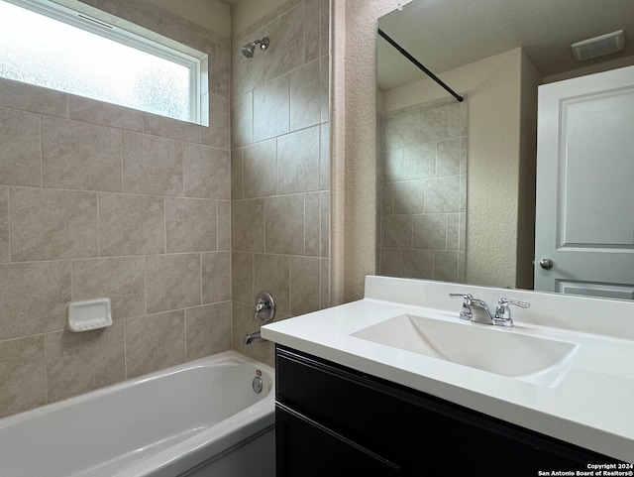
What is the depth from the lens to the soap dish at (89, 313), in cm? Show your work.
Opposite edges: (66, 315), (112, 315)
Actual span across the view: about 19.7 cm
Span in pixels = 112 - 66 = 46 px
Focal length: about 340 px
Distance from the camera = focal length * actual span / span in pixels = 340 * 19.7 / 46 = 145.6 cm
